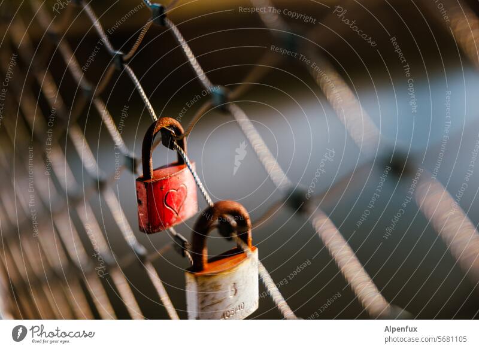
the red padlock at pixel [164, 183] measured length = 2 inches.
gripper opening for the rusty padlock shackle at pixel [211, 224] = 1 inch.
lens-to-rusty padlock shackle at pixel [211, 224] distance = 13 inches.
